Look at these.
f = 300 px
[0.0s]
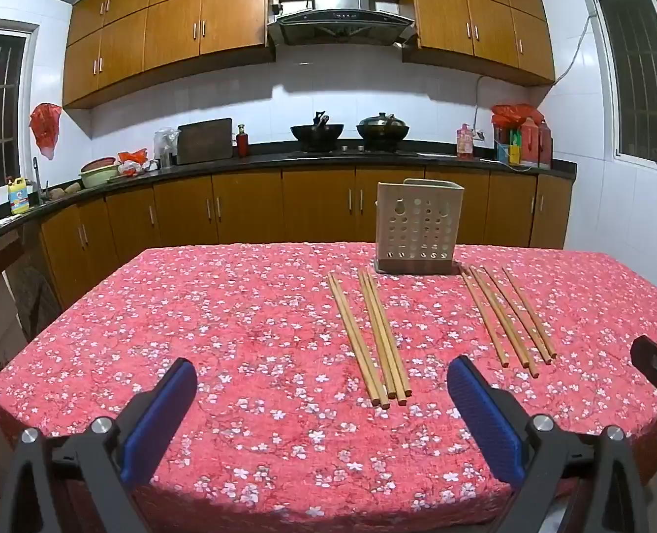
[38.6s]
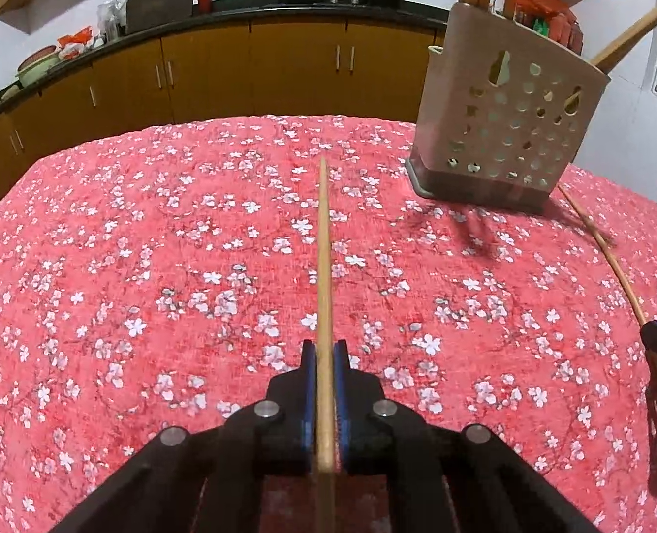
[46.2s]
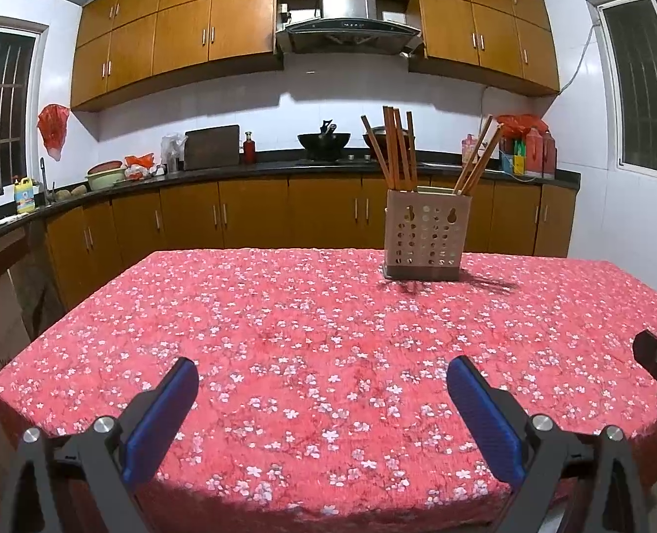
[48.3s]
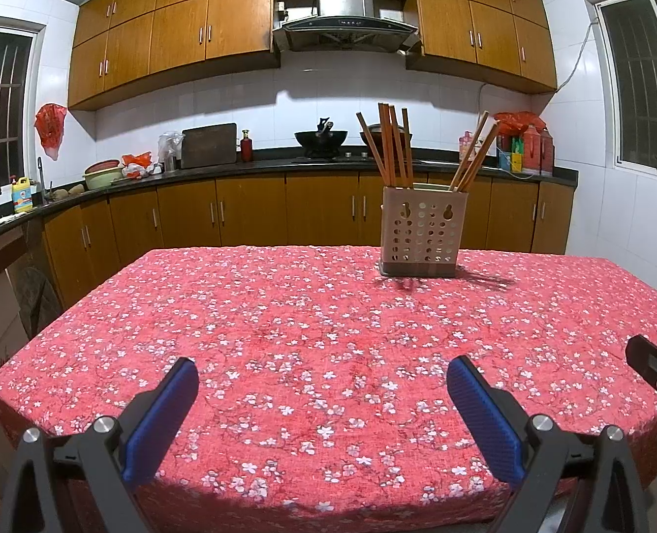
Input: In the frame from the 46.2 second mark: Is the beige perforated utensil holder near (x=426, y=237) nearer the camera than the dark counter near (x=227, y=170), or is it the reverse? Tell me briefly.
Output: The beige perforated utensil holder.
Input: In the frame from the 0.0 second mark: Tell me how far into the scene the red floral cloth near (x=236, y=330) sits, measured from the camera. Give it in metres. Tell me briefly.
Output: 0.338 m, roughly.
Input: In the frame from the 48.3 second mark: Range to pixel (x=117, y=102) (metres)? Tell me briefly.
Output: 1.752 m, roughly.
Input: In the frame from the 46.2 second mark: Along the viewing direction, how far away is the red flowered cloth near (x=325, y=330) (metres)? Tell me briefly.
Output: 0.348 m.
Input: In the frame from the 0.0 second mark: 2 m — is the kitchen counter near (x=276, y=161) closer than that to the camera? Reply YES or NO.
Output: YES
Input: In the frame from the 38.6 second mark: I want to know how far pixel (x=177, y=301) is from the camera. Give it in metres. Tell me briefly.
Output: Estimated at 0.144 m.
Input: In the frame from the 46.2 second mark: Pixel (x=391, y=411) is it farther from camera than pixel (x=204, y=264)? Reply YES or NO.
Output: NO
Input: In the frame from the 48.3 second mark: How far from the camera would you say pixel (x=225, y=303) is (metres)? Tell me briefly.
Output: Roughly 0.399 m from the viewpoint.
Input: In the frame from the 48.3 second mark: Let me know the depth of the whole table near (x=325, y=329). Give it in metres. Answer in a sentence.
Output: That's 0.342 m.
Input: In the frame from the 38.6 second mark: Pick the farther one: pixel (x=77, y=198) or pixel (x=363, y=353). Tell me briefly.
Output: Farther: pixel (x=77, y=198)
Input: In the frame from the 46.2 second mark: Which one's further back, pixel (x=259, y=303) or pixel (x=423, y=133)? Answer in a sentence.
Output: My answer is pixel (x=423, y=133).
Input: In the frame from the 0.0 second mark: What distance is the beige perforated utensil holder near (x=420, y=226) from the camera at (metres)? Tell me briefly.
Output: Close to 0.451 m.
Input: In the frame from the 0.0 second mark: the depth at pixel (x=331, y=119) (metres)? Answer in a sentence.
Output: Its depth is about 1.926 m.
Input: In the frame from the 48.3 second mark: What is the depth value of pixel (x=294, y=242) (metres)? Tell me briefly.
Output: 1.658 m from the camera.
